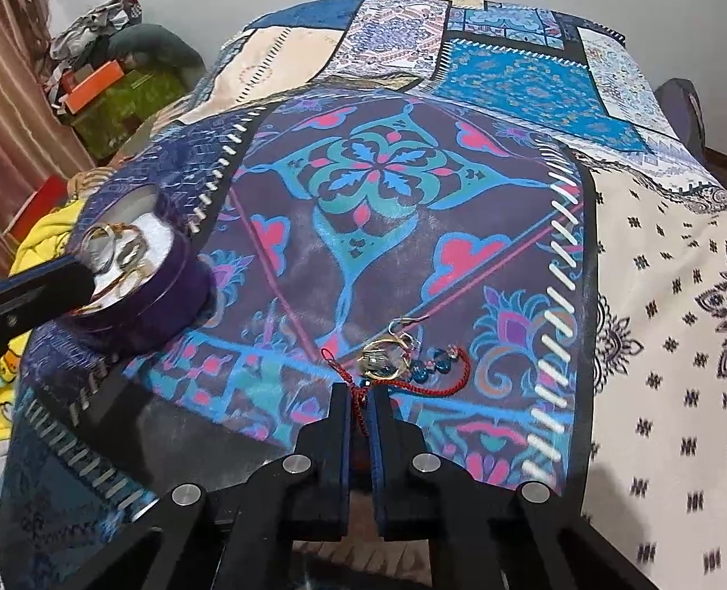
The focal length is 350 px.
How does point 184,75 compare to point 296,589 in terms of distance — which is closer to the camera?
point 296,589

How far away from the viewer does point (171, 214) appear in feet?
0.559

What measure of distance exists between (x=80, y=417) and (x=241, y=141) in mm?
196

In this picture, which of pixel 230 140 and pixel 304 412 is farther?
pixel 230 140

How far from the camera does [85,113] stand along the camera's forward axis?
3.433ft

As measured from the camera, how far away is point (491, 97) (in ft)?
1.061

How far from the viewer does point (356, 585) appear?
8.3 cm

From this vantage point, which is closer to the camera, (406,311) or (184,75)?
(406,311)

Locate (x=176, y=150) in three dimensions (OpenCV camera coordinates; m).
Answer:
(-0.149, -0.119, 0.238)

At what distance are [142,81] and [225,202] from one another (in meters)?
1.594

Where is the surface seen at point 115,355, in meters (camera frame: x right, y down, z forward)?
(-0.128, 0.030, 0.147)

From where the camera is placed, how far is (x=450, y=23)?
0.436m

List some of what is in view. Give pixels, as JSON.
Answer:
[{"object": "thin red cord bracelet", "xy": [450, 391]}]

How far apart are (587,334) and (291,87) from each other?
1.567 feet

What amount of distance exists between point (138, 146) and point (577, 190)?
1.156 meters

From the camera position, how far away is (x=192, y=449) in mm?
118

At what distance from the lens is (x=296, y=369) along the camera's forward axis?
138 millimetres

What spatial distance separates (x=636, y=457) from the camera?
0.081m
